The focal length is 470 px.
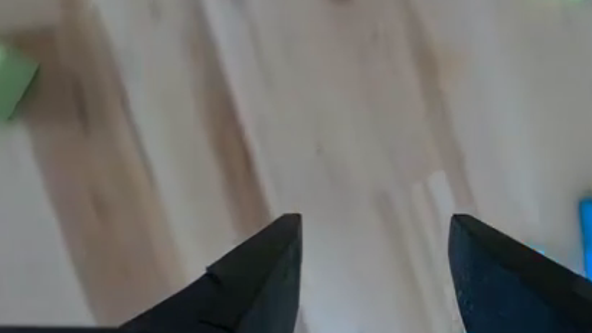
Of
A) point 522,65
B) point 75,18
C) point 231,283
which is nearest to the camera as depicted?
point 231,283

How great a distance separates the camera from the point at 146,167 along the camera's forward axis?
8.21 inches

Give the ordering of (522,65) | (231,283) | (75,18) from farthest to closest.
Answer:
(522,65) > (75,18) > (231,283)

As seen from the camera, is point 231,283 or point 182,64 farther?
point 182,64

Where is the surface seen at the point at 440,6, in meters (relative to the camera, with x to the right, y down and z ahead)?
(0.070, -0.077, 0.218)

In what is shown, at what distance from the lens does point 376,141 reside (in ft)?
0.716

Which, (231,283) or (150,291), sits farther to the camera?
(150,291)

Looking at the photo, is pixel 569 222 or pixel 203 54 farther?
pixel 569 222

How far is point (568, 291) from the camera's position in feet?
0.219

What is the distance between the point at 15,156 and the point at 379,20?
168mm

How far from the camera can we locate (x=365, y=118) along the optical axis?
0.713ft

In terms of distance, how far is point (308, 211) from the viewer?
21.7 cm

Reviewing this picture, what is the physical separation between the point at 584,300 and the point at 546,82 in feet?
0.635

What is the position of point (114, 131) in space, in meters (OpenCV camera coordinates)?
(-0.077, -0.015, 0.207)

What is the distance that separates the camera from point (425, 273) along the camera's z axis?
0.224 metres

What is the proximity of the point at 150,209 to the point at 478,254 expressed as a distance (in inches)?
6.18

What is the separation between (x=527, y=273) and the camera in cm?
7.3

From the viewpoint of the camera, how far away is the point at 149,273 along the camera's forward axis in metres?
0.211

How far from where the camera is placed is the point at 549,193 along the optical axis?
229 mm

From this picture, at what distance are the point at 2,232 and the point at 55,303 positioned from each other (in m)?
0.036

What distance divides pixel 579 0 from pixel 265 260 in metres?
0.233

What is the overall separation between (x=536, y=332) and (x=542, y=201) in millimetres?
184

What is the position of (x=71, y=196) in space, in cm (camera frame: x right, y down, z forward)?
(-9.4, 1.3, 20.6)
